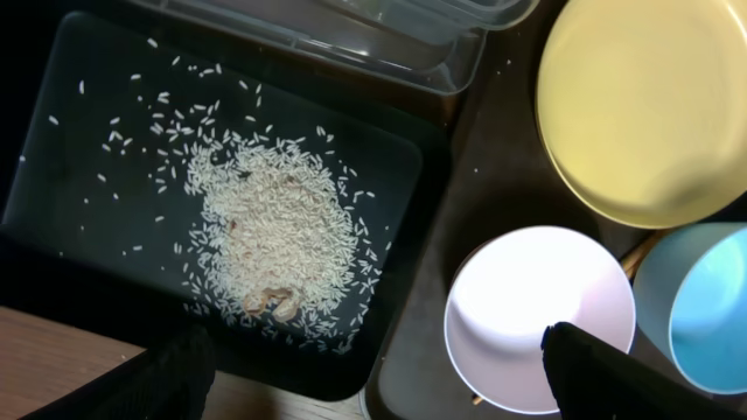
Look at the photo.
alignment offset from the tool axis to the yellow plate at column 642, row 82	right by 192 mm, up by 37 mm
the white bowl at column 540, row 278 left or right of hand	right
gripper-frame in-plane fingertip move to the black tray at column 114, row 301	left by 178 mm, down by 96 mm
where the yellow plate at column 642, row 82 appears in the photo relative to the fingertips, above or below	above
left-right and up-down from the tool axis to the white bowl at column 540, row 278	right by 121 mm, down by 94 mm
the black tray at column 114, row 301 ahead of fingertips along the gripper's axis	132 mm
